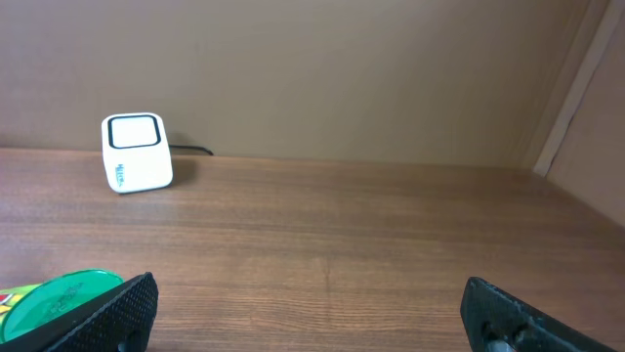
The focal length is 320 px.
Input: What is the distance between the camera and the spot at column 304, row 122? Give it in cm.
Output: 60.8 centimetres
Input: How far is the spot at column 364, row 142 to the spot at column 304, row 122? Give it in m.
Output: 0.128 metres
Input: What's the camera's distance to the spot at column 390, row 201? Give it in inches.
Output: 20.1 inches
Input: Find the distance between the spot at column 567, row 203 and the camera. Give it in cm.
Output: 55.3 centimetres
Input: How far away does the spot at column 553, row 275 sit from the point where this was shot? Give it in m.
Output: 0.381 metres
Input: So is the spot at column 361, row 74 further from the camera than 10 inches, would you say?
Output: Yes
